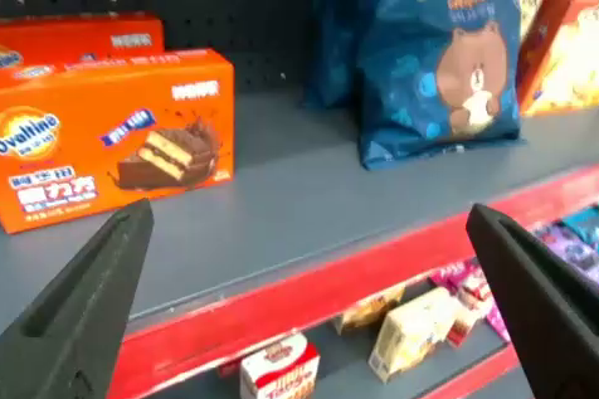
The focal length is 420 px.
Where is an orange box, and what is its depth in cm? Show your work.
Pixel: (93, 134)
Opposite edges: (87, 62), (100, 210)
Size in the image = √((100 - 87)² + (210 - 62)²) = 149 px
Real size ≈ 10.8 cm
Depth = focal length × real size / size in the image = 420 × 10.8 / 149 = 30.4 cm
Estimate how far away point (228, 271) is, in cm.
28.4
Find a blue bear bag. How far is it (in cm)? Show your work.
Pixel: (438, 45)
Opposite edges: (363, 84), (514, 84)
Size in the image = 514 - 363 = 151 px
Real size ≈ 14.9 cm
Depth = focal length × real size / size in the image = 420 × 14.9 / 151 = 41.4 cm
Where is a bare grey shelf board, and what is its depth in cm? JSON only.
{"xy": [303, 209], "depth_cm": 34.6}
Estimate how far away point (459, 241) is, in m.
0.375
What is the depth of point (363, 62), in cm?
42.0
